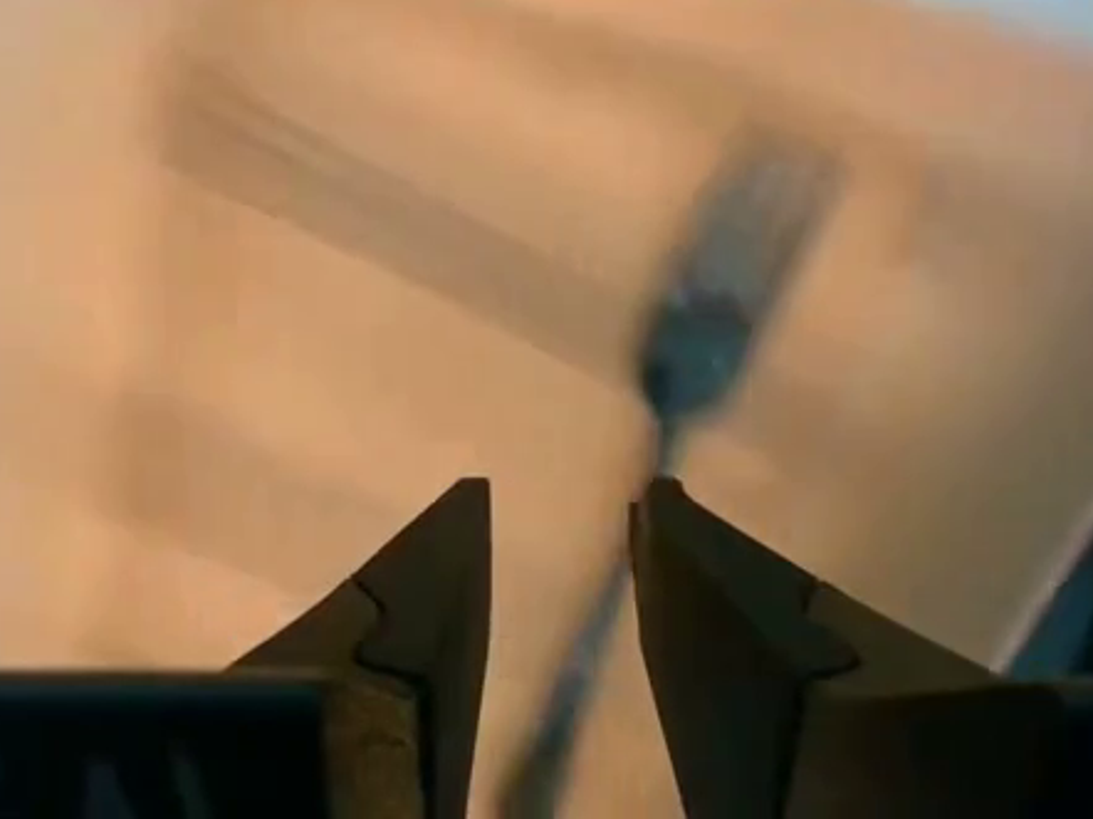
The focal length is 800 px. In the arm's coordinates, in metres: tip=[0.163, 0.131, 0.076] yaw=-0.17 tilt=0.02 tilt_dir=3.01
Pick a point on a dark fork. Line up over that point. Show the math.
Dark fork: pixel (698, 300)
Where the gripper would land: (534, 335)
Gap right in the image ≈ 0.037 m
Gap up in the image ≈ 0.008 m
Image right, in the arm's axes = (cos(yaw), sin(yaw)) = (cos(-0.17), sin(-0.17)) = (0.986, -0.169)
Image up, in the arm's axes = (-sin(yaw), cos(yaw)) = (0.169, 0.986)
Move = gap right × image right + gap up × image up = 0.037 × (0.986, -0.169) + 0.008 × (0.169, 0.986) = (0.038, 0.002) m
Target = tip + move = (0.163, 0.131) + (0.038, 0.002) = (0.201, 0.133) m
Distance to move = √(0.038² + 0.002²) = 0.038 m
Lined up to begin with (within 0.02 m)? 0.038 ≥ 0.02, so no
